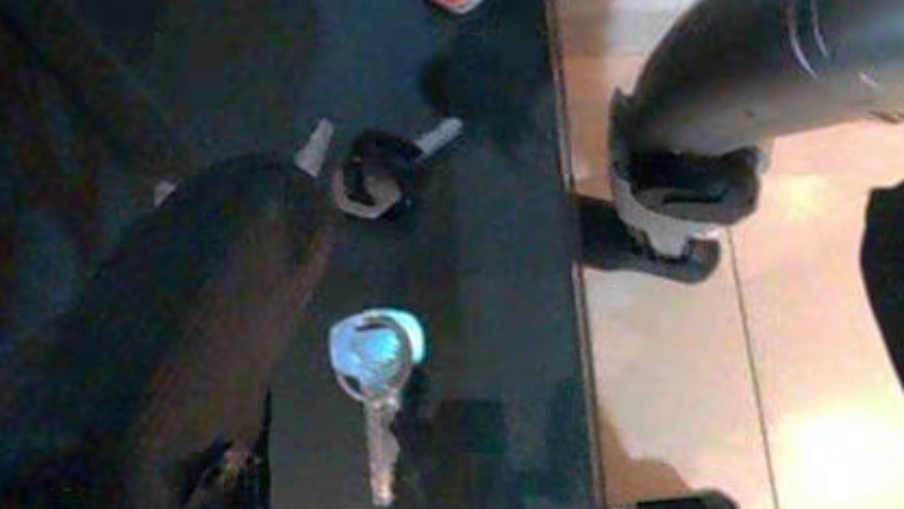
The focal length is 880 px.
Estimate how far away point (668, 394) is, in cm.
83.2
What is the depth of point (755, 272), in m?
0.867
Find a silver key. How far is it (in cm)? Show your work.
Position in the image: (377, 381)
Endpoints: (378, 309), (378, 505)
Apparent size = 505 − 309 = 196 px
True size ≈ 5.6 cm
Distance from the camera = focal length × true size / apparent size = 880 × 5.6 / 196 = 25.1 cm
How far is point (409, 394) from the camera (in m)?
0.265
